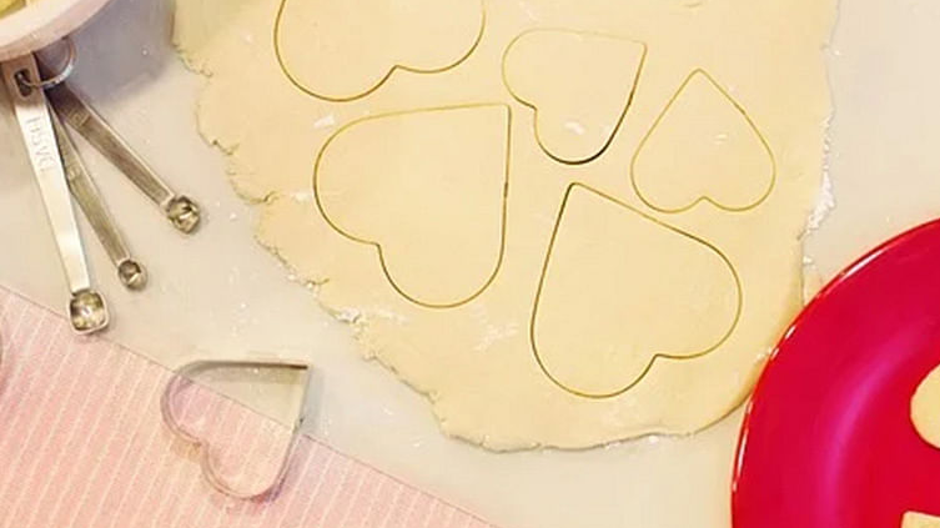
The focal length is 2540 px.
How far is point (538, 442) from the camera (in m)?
0.89
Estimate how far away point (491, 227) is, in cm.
89.3
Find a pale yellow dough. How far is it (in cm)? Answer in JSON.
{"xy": [408, 186], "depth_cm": 89.5}
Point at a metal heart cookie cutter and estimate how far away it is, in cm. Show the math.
Location: (206, 446)
Opposite edges: (179, 367), (288, 469)
Span in pixels = sqrt((288 - 179)^2 + (469 - 367)^2) = 149 px
Actual span ≈ 5.3 cm
Distance from the camera = focal length * actual span / span in pixels = 2540 * 5.3 / 149 = 90.3 cm
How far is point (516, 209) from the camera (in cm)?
89.4
